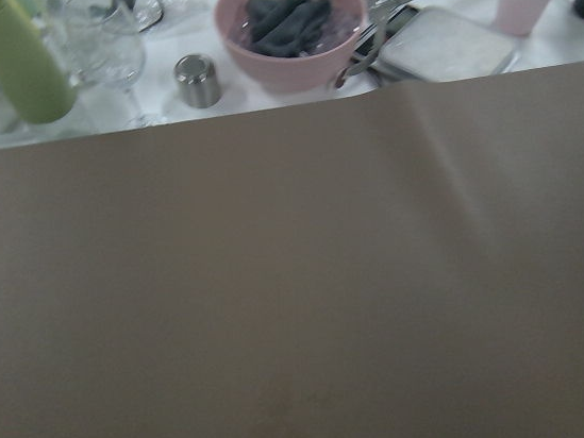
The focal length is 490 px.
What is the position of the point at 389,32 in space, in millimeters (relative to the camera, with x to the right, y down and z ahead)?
(137, -261, 704)

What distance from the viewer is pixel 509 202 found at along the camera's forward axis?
18.41 inches

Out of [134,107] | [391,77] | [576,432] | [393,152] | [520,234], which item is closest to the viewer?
[576,432]

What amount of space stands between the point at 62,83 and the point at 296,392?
427 mm

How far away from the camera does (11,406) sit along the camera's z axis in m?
0.379

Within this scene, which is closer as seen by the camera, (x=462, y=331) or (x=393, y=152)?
(x=462, y=331)

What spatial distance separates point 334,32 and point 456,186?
0.958ft

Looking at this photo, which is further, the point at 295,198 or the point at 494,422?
the point at 295,198

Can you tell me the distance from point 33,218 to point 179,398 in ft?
0.766

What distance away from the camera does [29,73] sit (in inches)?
20.14

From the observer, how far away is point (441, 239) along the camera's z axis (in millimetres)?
449

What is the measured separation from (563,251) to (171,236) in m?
0.350

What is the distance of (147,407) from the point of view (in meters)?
0.377

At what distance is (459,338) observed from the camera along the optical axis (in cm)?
40.1

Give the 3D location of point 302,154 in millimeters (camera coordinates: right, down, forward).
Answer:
(11, -65, 504)

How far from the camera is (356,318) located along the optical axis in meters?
0.412

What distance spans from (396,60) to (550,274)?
1.195ft

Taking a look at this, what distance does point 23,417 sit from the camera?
1.230ft

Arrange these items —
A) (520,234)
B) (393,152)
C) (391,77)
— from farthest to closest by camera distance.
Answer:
(391,77) > (393,152) > (520,234)

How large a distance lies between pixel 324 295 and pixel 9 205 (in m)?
0.323

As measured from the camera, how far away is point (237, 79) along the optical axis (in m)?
0.699

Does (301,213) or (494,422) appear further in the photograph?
(301,213)

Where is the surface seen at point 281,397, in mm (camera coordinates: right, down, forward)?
(-8, 138, 380)
